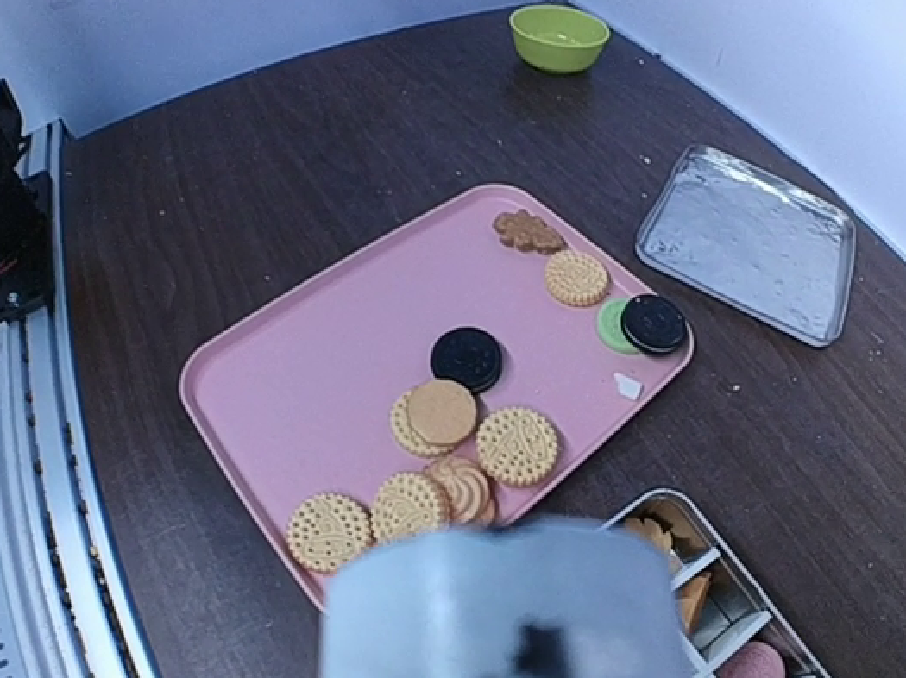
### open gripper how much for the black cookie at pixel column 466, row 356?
4.7 cm

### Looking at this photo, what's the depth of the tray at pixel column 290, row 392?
36.2 cm

